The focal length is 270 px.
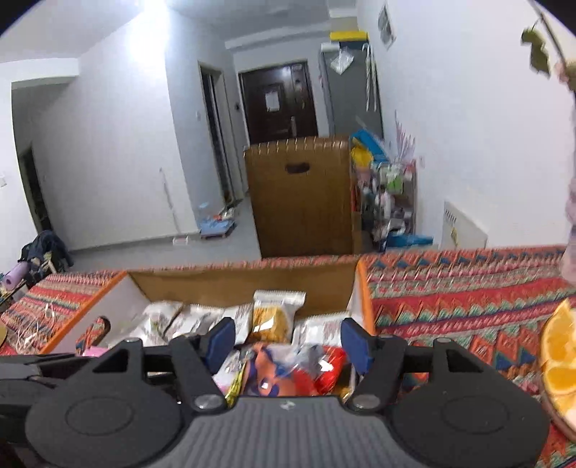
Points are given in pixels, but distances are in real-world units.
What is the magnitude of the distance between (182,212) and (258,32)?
10.156 feet

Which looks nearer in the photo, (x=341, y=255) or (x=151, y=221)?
(x=341, y=255)

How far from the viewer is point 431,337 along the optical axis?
0.237 meters

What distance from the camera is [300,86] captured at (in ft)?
11.805

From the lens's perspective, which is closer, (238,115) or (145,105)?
(145,105)

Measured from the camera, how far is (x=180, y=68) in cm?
209.7

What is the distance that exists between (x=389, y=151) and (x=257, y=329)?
2346 millimetres

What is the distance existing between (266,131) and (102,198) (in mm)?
2742

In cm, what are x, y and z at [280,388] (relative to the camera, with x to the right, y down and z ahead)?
(-0.6, 8.4, 16.1)

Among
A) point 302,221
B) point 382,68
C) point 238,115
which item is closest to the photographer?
point 302,221

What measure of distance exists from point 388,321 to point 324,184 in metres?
0.708

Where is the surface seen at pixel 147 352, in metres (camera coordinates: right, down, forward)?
(-0.049, 0.032, 0.079)

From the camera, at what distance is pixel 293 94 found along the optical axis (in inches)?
144.87

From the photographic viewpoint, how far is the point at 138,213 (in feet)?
8.540

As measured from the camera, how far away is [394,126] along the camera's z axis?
6.017 ft

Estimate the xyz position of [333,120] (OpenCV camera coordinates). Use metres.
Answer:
(0.432, -1.376, 2.362)

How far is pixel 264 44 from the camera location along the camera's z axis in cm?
321.8

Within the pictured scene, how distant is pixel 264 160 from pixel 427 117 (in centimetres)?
93.4

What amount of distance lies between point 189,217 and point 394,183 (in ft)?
6.458

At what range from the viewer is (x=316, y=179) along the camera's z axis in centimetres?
89.9

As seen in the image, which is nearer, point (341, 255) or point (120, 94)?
point (341, 255)

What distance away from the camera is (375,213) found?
186.6 cm

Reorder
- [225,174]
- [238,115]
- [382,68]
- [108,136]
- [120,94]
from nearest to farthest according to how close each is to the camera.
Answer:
[382,68] → [120,94] → [108,136] → [225,174] → [238,115]
